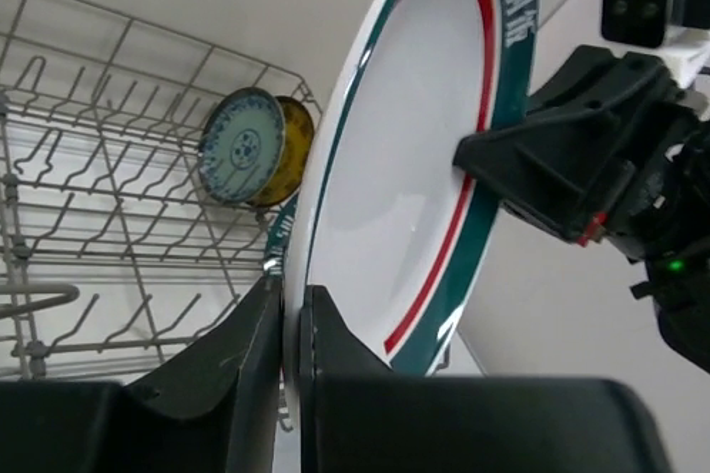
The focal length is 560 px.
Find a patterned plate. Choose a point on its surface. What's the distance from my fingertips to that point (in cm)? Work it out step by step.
Where the fingertips would meet: at (290, 292), depth ≈ 14.9 cm
Patterned plate: at (243, 140), depth ≈ 71.3 cm
Forward = object depth - fingertip depth = 71.3 - 14.9 = 56.4 cm
Right of the fingertips ≈ -8.4 cm
Down from the fingertips ≈ -13.1 cm
Straight-line distance = sqrt(forward^2 + right^2 + down^2) = sqrt(56.4^2 + (-8.4)^2 + (-13.1)^2) = 58.5 cm
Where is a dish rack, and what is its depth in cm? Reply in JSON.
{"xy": [43, 238], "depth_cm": 54.0}
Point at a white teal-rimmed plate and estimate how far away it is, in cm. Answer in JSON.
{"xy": [391, 232], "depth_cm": 22.8}
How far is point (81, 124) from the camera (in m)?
0.67
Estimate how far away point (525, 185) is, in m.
0.28
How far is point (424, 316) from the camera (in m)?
0.26
